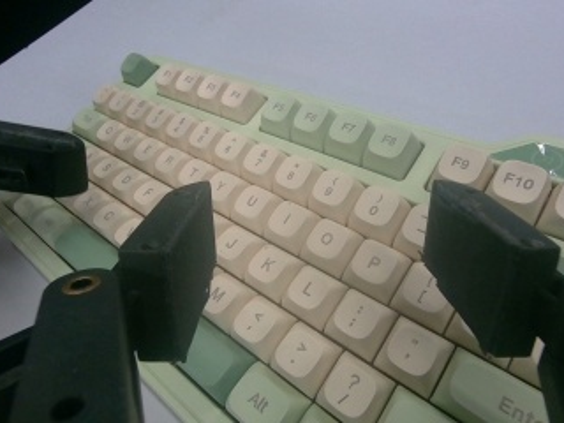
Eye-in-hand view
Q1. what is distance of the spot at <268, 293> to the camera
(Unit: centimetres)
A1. 13.7

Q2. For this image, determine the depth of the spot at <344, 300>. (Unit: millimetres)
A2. 125

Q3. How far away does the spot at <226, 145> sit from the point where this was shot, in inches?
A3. 7.0

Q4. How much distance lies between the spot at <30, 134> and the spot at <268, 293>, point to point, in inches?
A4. 4.6

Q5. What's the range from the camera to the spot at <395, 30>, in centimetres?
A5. 25.2

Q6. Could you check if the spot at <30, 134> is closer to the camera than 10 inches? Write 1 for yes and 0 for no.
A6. 1

